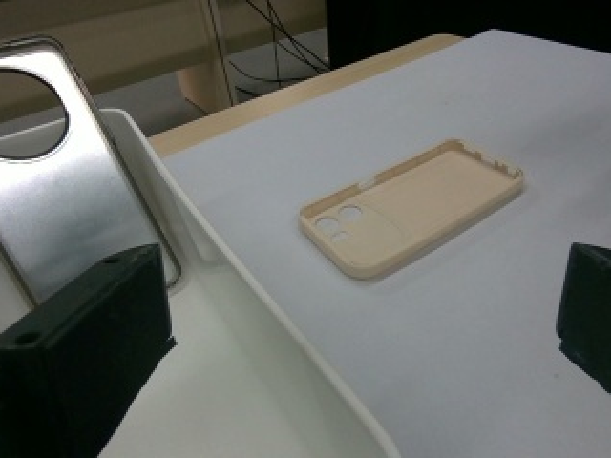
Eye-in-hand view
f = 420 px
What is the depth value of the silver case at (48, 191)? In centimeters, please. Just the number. 24.4
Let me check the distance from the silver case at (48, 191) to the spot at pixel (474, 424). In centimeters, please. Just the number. 25.8
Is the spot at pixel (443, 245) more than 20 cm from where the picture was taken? Yep
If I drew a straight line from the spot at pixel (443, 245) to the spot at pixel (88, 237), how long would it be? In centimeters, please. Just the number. 22.3
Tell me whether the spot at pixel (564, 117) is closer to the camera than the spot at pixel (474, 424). Nope
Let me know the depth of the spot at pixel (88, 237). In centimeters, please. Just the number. 25.1
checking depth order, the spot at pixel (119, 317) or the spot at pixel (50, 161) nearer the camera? spot at pixel (119, 317)
